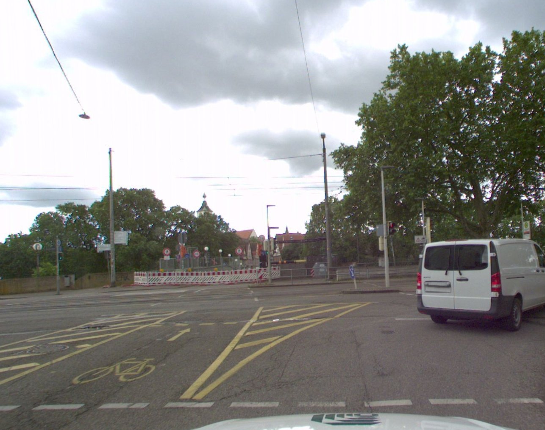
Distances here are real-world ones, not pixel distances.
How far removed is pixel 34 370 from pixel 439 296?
22.6ft

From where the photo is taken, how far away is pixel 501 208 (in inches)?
1288

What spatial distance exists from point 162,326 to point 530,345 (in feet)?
26.8

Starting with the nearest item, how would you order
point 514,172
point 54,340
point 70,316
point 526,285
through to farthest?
1. point 526,285
2. point 54,340
3. point 70,316
4. point 514,172

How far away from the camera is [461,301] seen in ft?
24.1

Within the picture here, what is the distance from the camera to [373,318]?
387 inches

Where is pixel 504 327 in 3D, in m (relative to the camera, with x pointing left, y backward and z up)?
(-4.56, -7.26, -2.17)

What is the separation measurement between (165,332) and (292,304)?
5267 mm

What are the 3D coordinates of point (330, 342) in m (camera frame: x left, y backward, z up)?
(-1.10, -7.33, -2.32)

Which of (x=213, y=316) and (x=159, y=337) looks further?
(x=213, y=316)

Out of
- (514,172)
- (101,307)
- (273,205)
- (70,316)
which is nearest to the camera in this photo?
(70,316)

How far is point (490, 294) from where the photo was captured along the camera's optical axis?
6953mm

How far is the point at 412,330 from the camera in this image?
8.01 meters

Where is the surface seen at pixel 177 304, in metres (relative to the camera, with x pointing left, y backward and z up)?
(3.50, -16.33, -3.45)

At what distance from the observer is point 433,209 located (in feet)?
133

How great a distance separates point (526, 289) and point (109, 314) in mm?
12598

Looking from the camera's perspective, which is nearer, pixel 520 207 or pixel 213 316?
pixel 213 316

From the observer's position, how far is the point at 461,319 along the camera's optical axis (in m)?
7.48

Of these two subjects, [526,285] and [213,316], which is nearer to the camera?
[526,285]

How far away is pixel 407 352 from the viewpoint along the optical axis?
616cm

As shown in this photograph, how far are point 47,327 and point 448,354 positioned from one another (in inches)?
413

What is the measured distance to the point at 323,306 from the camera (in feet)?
41.7

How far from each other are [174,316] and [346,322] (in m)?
5.43
